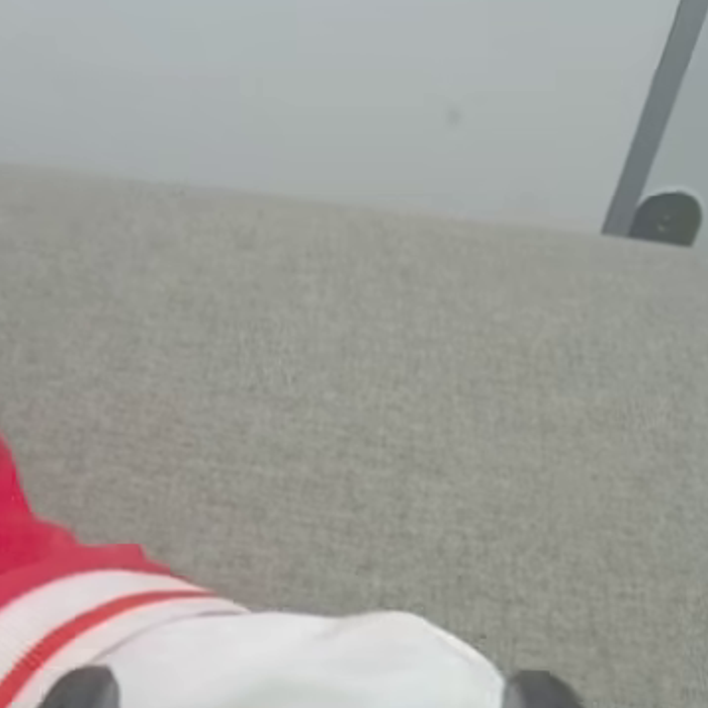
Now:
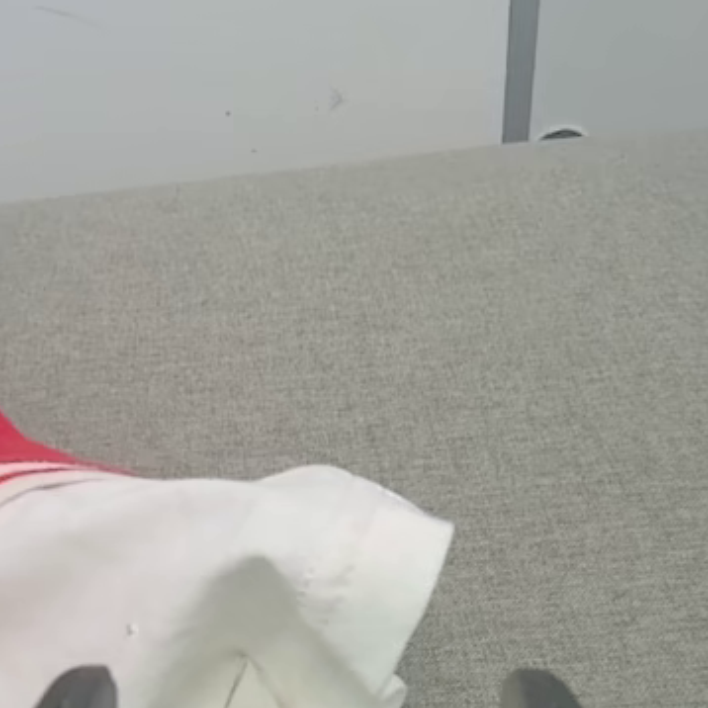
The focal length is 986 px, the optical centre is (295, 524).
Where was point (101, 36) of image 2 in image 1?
out of view
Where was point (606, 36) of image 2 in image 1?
out of view
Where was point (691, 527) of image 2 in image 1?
out of view
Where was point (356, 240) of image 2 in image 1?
[425, 345]
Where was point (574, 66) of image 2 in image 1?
[703, 135]
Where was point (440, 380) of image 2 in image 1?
[469, 553]
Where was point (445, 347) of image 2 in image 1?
[485, 511]
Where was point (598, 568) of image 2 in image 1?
out of view
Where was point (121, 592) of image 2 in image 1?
out of view
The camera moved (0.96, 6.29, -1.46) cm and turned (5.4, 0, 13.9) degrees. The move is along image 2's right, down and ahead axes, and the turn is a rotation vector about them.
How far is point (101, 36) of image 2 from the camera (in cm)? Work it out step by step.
Same point in image 1: out of view, so can't triangulate
Depth ≈ 53.3 cm
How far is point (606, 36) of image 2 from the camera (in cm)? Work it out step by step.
Same point in image 1: out of view, so can't triangulate
Depth ≈ 61.3 cm
